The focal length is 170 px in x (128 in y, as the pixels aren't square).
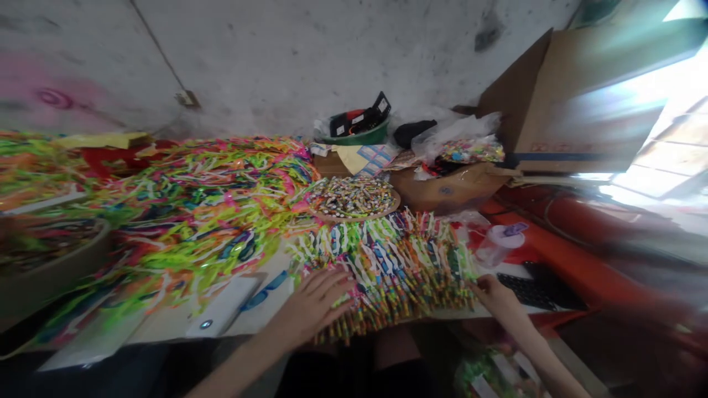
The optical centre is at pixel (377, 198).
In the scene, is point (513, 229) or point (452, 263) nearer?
point (513, 229)

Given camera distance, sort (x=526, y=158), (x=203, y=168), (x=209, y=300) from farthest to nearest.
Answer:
(x=203, y=168), (x=526, y=158), (x=209, y=300)

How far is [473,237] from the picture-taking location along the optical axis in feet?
2.207

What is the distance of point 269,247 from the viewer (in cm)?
61.4

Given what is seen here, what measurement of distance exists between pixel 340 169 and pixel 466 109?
3.259 ft

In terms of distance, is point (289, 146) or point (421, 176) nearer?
point (421, 176)

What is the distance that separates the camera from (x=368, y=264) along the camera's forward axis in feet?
1.480

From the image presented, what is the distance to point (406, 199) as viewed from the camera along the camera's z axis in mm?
782

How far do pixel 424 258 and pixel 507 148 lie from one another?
2.217ft

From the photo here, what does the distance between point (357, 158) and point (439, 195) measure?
1.389ft

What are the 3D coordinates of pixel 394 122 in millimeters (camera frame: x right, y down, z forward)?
(89, -518, 890)

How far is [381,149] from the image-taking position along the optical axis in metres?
0.819

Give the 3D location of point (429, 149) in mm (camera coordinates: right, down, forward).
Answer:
(192, -243, 646)

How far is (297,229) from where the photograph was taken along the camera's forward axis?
2.335 ft

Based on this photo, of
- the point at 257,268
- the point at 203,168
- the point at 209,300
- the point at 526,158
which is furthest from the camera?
the point at 203,168

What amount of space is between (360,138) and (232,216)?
2.045ft

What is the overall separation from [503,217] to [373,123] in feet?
2.703

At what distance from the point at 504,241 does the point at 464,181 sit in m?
0.274

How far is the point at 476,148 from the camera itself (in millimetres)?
603

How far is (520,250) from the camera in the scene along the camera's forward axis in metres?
0.638

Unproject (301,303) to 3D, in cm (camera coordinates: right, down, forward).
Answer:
(-10.5, 19.3, 24.1)

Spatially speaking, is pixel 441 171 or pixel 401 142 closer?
pixel 441 171

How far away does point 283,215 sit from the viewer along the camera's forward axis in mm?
720
